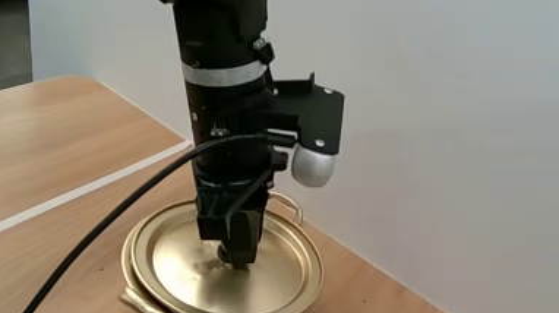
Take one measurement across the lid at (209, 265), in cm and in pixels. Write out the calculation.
Actual span ≈ 16.8 cm
Opposite edges: (131, 255), (322, 280)
Span in pixels = √((322 - 131)² + (280 - 255)²) = 193 px
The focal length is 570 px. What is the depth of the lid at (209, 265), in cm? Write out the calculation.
Distance from the camera = focal length × actual span / span in pixels = 570 × 16.8 / 193 = 49.6 cm
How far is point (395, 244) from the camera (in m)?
0.642
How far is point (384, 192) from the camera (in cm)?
62.3
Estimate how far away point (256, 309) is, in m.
0.474
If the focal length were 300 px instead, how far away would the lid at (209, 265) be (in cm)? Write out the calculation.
Distance from the camera = focal length × actual span / span in pixels = 300 × 16.8 / 193 = 26.1 cm
